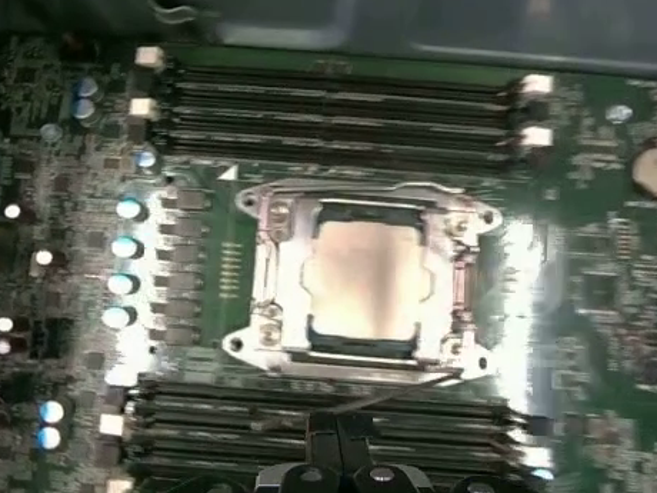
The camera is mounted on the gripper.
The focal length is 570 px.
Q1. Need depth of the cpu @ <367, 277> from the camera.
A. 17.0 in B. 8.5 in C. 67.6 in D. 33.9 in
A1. B.

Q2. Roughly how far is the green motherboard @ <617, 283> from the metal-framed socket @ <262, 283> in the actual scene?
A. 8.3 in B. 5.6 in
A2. B.

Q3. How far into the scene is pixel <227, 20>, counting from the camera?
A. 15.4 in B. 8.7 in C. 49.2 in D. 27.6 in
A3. B.

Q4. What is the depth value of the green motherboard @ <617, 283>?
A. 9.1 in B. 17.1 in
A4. A.

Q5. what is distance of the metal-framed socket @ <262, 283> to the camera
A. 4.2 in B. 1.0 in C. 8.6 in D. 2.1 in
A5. C.

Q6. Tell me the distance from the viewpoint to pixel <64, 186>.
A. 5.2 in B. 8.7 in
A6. B.

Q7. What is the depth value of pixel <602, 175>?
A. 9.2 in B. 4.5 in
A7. A.

